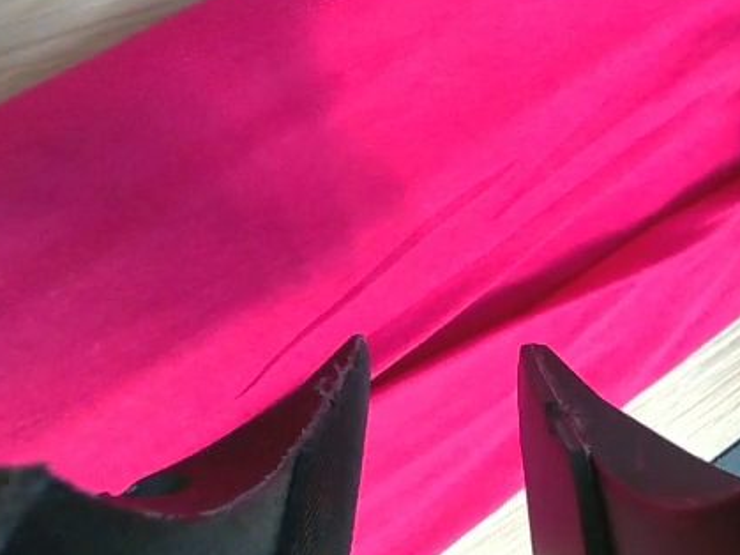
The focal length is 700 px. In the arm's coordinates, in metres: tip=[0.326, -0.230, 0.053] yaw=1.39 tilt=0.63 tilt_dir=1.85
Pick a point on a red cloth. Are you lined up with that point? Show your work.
Red cloth: at (557, 103)
Where the gripper would land if lowered straight down: (374, 271)
Error right in the image: about 0.052 m
Error up in the image: about 0.033 m
Image right, in the arm's axes = (cos(yaw), sin(yaw)) = (cos(1.39), sin(1.39)) = (0.180, 0.984)
Image up, in the arm's axes = (-sin(yaw), cos(yaw)) = (-0.984, 0.180)
Move = error right * image right + error up * image up = 0.052 * (0.180, 0.984) + 0.033 * (-0.984, 0.180) = (-0.023, 0.057) m
Target = tip + move = (0.326, -0.230) + (-0.023, 0.057) = (0.303, -0.173) m
Length of the move = sqrt((-0.023)^2 + 0.057^2) = 0.061 m
Lined up (within 0.02 m)? 0.061 >= 0.02, so no
